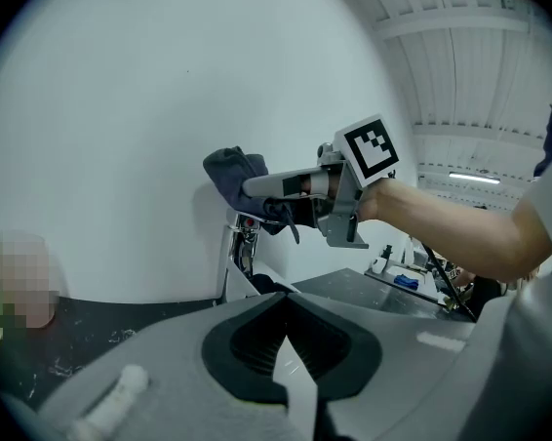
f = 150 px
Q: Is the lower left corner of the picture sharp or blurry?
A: Blurry
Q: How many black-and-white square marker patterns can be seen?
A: One
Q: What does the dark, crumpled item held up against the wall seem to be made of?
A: Fabric
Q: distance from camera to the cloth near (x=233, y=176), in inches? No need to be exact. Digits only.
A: 7
